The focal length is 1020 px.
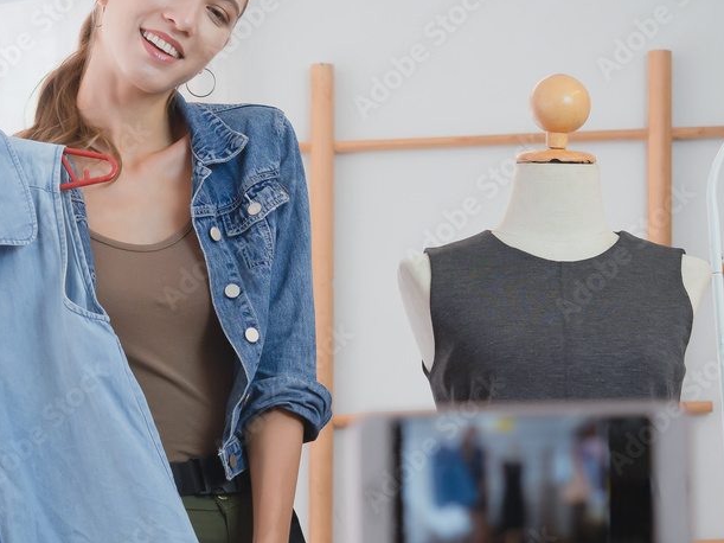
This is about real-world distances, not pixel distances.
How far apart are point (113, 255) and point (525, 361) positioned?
522mm

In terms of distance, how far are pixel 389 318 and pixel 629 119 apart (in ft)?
2.82

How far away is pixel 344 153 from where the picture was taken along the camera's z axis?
2845 mm

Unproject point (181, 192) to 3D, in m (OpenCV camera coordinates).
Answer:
(-0.24, -0.10, 1.35)

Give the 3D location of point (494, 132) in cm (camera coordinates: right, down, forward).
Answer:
(37, -39, 286)

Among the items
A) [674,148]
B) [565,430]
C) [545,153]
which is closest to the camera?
[565,430]

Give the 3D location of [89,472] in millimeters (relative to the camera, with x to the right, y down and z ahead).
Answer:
(-312, 230, 1160)

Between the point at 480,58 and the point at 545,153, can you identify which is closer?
the point at 545,153

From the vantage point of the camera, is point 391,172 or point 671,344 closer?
point 671,344

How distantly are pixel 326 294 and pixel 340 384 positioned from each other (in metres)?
0.27

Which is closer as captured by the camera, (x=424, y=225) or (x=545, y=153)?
(x=545, y=153)

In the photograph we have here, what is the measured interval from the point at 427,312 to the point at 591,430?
46 cm

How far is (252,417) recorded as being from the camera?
4.15 ft

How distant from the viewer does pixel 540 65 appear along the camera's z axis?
9.42ft

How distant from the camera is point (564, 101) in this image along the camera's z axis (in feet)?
4.37

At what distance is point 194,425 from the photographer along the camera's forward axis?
1.25 meters

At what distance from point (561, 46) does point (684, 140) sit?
424 millimetres

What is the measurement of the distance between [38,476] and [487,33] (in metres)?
2.04

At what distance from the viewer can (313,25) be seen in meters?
2.88

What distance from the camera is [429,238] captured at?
2832mm

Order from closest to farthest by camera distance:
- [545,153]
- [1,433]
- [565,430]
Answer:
1. [565,430]
2. [1,433]
3. [545,153]

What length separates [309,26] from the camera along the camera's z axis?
289cm

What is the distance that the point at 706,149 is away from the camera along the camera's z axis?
2.82 m
